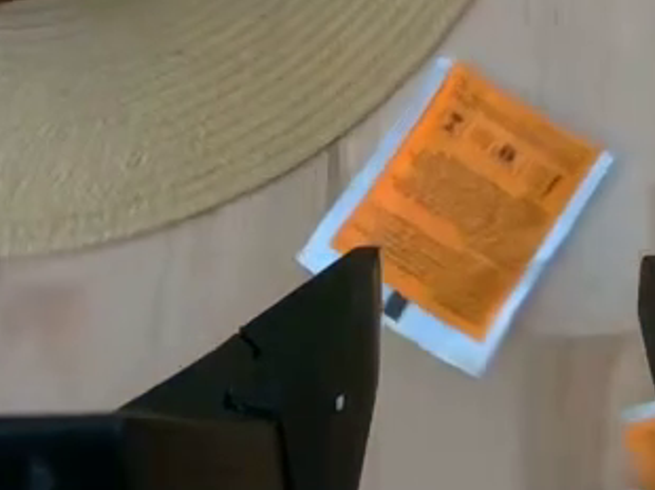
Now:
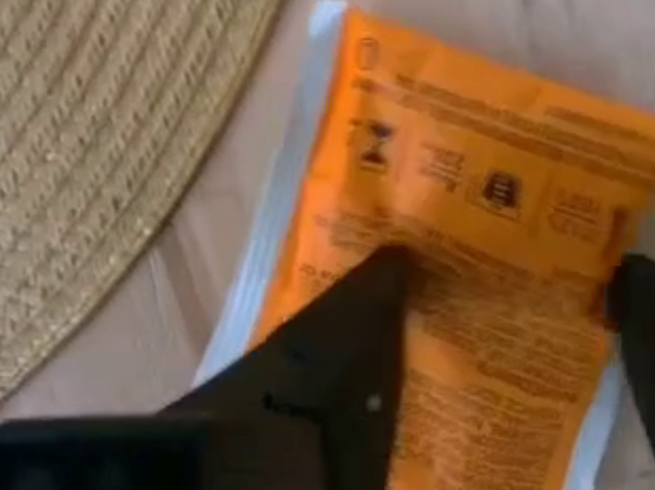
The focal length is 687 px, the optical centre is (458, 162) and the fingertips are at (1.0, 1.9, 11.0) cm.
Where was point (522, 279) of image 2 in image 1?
[504, 197]
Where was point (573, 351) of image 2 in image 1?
[515, 249]
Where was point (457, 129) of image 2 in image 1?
[493, 124]
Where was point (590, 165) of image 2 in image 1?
[549, 154]
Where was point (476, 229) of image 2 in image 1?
[489, 168]
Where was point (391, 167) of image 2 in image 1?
[455, 134]
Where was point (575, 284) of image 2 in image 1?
[527, 206]
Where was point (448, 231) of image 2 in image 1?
[474, 167]
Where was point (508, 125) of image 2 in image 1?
[516, 128]
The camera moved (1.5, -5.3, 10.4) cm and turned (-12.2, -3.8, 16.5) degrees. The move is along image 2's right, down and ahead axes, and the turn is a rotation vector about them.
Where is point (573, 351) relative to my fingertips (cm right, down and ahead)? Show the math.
Same point in image 1: (515, 249)
Lens distortion: small
Without the rotation = (515, 249) rotated by (12.2, 3.8, -16.5) degrees = (562, 78)
Parallax in y = 78 - 351 = -273 px
Pixels from centre = 78 - 162 = -84 px
Depth = (focal length * move down - pixels from centre * move ahead) / parallax = (687 * (-5.3) - (-84) * 10.4) / (-273) = (-3641.1 - (-873.6)) / (-273) = -2767.5 / (-273) = 10.1 cm
Right of the camera = (x - centre x) * depth / focal length = (573 - 458) * 10.1 / 687 = 1.7 cm
Down from the camera = (y - centre y) * depth / focal length = (351 - 162) * 10.1 / 687 = 2.8 cm
From the fingertips = (right, down, depth) - fingertips = (1.7, 2.8, 10.1) - (1.0, 1.9, 11.0) = (0.7, 0.9, -0.9) cm
Between the fingers? yes
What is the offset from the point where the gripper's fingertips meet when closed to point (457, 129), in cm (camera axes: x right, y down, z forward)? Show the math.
Same point in image 1: (493, 124)
Lens distortion: small
Without the rotation = (493, 124) rotated by (12.2, 3.8, -16.5) degrees = (506, -41)
Parallax in y = -41 - 129 = -170 px
Pixels from centre = -41 - 162 = -203 px
Depth = (focal length * move down - pixels from centre * move ahead) / parallax = (687 * (-5.3) - (-203) * 10.4) / (-170) = (-3641.1 - (-2111.2)) / (-170) = -1529.9 / (-170) = 9.0 cm
Right of the camera = (x - centre x) * depth / focal length = (457 - 458) * 9.0 / 687 = 0.0 cm
Down from the camera = (y - centre y) * depth / focal length = (129 - 162) * 9.0 / 687 = -0.4 cm
From the fingertips = (right, down, depth) - fingertips = (0.0, -0.4, 9.0) - (1.0, 1.9, 11.0) = (-1.0, -2.3, -2.0) cm
Between the fingers? no
